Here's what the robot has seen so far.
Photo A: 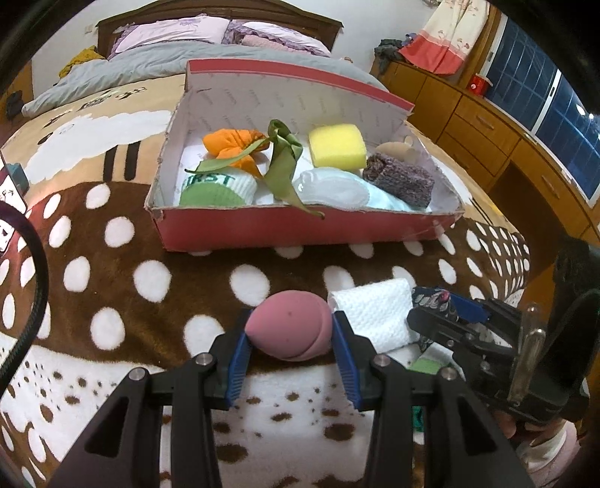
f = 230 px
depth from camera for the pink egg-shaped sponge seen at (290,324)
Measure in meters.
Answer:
0.100
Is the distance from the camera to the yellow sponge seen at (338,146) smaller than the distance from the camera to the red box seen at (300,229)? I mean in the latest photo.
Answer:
no
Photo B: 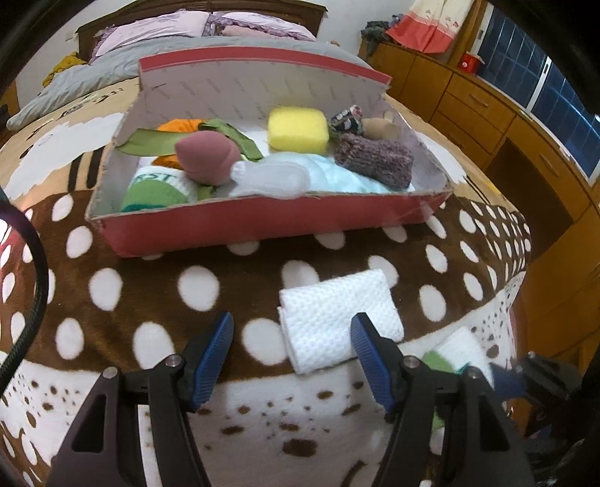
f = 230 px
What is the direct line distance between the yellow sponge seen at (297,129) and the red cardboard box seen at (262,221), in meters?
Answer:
0.112
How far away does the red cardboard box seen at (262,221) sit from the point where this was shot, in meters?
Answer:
0.135
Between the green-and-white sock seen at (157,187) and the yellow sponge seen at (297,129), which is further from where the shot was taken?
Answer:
yellow sponge
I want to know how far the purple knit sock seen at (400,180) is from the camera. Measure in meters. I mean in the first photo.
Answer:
0.189
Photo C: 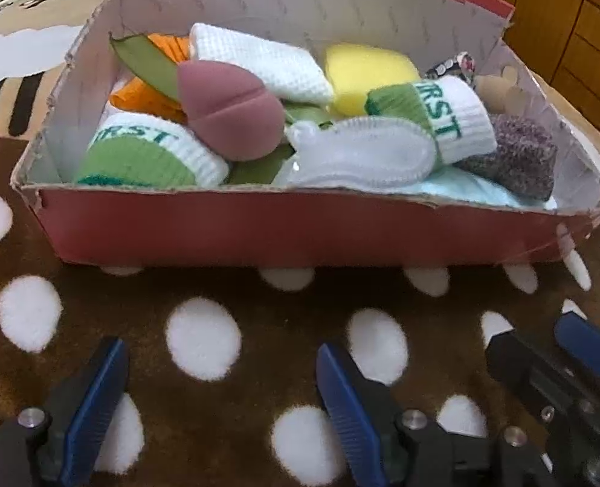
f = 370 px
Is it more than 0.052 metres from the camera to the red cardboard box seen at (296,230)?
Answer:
yes
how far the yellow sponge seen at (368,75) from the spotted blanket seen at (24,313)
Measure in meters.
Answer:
0.206
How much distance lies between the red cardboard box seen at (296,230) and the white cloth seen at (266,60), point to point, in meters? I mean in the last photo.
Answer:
0.109
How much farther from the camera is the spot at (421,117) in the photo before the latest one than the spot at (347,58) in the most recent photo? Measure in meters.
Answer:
0.981
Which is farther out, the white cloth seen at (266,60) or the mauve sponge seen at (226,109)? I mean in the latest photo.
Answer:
white cloth
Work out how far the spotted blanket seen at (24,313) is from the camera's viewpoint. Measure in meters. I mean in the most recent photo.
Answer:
0.102
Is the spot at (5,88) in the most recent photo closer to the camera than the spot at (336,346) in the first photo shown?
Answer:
no
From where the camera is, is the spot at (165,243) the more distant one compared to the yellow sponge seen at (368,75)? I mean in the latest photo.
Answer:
no
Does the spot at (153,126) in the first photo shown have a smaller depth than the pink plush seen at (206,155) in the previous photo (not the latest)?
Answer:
no
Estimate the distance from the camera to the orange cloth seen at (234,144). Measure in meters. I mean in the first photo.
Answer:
0.182
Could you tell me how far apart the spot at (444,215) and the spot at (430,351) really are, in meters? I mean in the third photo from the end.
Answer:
0.119
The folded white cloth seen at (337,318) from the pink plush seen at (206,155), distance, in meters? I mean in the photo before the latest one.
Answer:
0.127
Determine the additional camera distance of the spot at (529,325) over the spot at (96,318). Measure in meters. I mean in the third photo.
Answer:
0.044
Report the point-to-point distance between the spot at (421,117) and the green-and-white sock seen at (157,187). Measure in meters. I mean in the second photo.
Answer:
1.731
